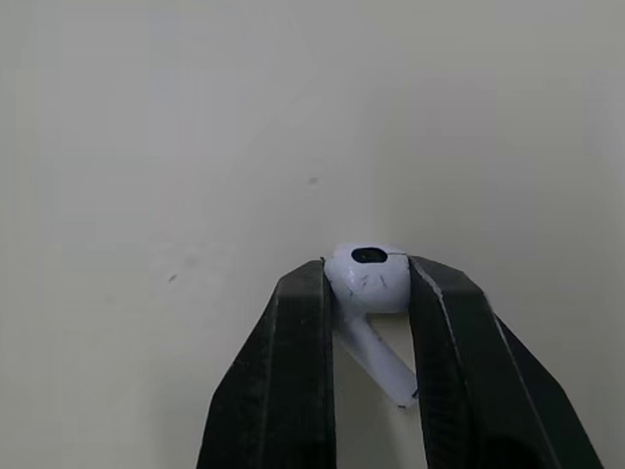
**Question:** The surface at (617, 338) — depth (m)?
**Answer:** 0.100 m

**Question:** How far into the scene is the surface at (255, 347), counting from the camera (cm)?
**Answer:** 7.3 cm

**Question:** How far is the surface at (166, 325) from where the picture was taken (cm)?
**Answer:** 10.3 cm

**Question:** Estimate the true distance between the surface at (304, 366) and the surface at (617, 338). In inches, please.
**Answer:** 2.7 in

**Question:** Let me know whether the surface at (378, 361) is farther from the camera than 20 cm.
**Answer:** No

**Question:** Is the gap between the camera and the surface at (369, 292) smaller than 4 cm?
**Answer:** No

